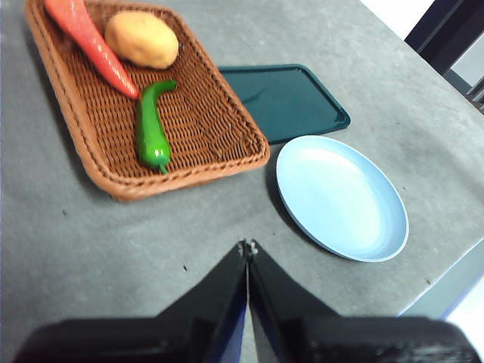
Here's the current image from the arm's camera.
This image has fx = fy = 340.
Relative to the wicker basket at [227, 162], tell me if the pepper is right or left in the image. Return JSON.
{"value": "left"}
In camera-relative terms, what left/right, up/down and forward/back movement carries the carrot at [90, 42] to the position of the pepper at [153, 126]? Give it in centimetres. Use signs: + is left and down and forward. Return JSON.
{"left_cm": -7.6, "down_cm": 9.8, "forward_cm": -1.9}
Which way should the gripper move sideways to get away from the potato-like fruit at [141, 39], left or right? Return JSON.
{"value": "right"}
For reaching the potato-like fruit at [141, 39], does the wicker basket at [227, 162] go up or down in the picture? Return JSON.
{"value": "up"}
